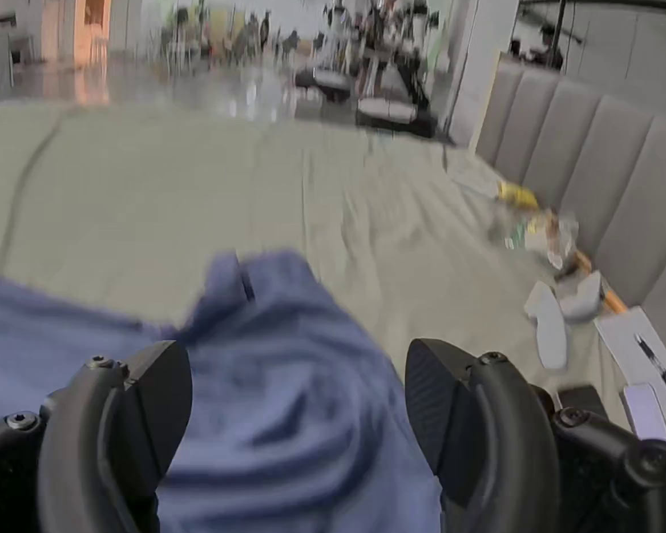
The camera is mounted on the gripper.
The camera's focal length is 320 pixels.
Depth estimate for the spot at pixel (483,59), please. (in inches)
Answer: I'd estimate 92.7 in.
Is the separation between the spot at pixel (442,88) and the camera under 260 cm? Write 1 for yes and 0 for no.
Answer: 0
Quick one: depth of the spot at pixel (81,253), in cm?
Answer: 33.1 cm, roughly.
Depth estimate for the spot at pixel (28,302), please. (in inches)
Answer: Estimated at 9.8 in.
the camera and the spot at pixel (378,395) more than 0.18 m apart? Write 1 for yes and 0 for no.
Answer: 1
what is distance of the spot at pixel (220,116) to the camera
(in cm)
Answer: 87.3 cm, roughly.
